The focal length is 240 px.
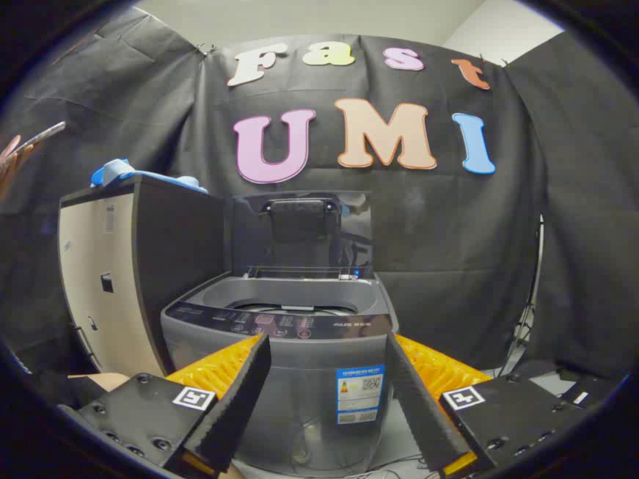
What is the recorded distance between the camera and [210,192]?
0.820 m

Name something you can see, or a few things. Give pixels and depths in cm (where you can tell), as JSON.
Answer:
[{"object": "clothes", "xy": [116, 172]}, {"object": "phone", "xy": [31, 141]}, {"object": "tall cabinet", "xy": [134, 278], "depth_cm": 28.3}, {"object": "washing machine", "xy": [281, 351], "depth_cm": 25.8}]

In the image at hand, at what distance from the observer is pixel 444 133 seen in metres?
0.694

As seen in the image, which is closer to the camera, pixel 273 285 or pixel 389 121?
pixel 273 285

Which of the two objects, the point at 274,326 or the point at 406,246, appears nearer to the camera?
the point at 274,326

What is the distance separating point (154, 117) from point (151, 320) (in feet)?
2.741

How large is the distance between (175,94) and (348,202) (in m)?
0.926

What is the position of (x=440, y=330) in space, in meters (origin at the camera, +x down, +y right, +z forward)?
(0.384, 0.440, 0.744)

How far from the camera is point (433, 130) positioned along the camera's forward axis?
696mm

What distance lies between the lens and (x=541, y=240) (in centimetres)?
70.3

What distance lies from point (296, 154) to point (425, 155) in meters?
0.432

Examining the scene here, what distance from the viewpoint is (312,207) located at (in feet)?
1.846

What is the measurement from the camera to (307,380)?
0.845 feet

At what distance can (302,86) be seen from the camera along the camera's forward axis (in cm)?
73.0

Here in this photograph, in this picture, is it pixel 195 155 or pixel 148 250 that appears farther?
pixel 195 155

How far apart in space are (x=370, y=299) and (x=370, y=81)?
0.869 m

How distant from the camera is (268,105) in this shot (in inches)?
29.50

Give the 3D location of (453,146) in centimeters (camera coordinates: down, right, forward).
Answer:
(-38.2, 46.4, 69.5)
